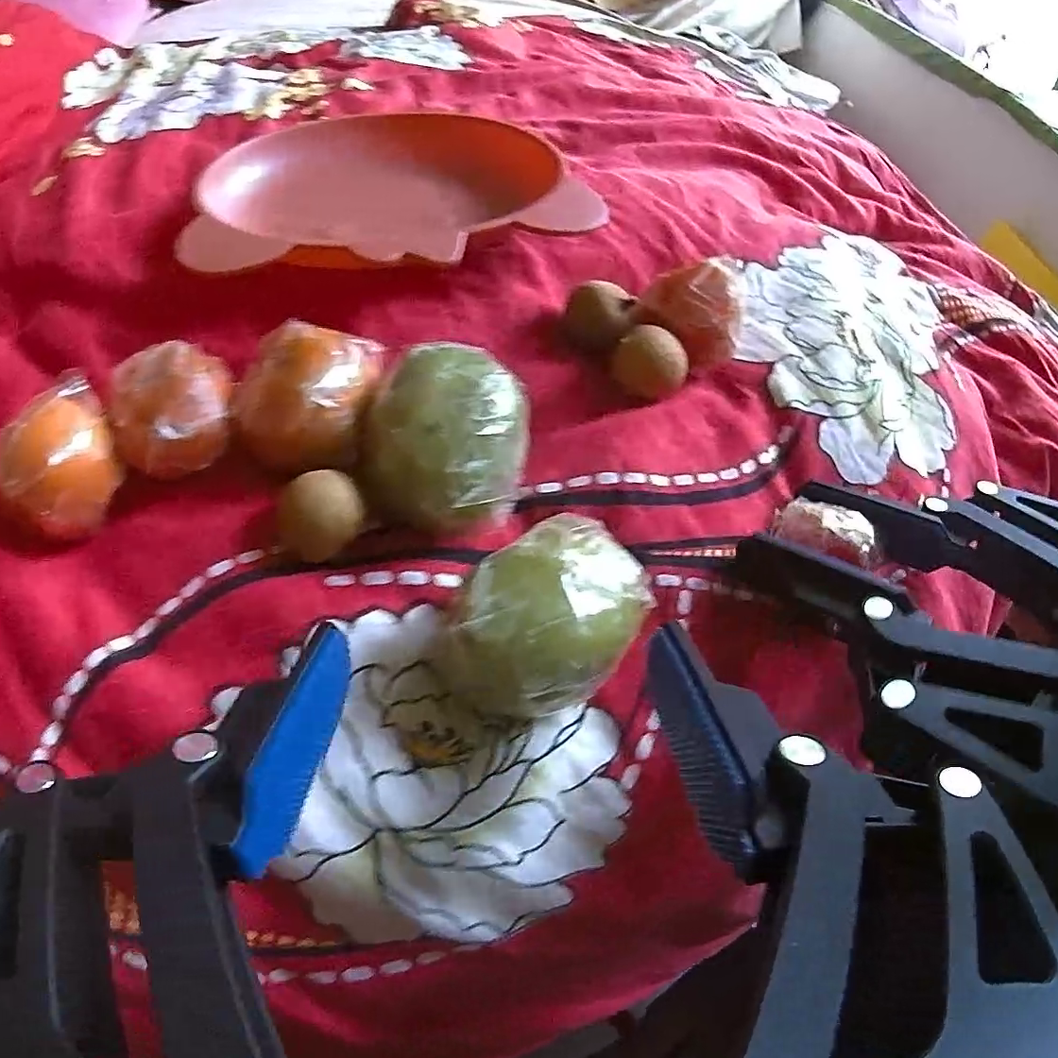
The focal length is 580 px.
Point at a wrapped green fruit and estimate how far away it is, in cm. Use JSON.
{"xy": [544, 614], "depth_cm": 12.0}
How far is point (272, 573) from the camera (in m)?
0.138
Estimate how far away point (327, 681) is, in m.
0.102
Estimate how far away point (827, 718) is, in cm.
13.9
